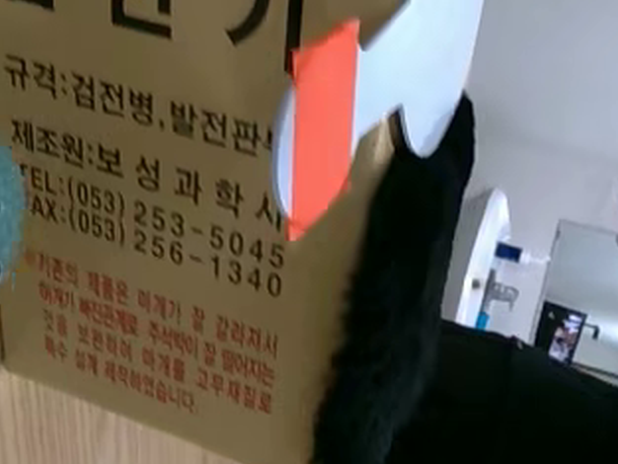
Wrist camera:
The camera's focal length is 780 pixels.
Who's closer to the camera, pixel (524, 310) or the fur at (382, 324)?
the fur at (382, 324)
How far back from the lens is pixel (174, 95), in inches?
6.4 in
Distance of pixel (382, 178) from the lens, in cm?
15.7 cm
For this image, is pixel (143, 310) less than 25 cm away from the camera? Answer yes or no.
yes
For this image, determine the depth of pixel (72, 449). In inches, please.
11.9 in
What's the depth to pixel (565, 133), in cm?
229.7 cm
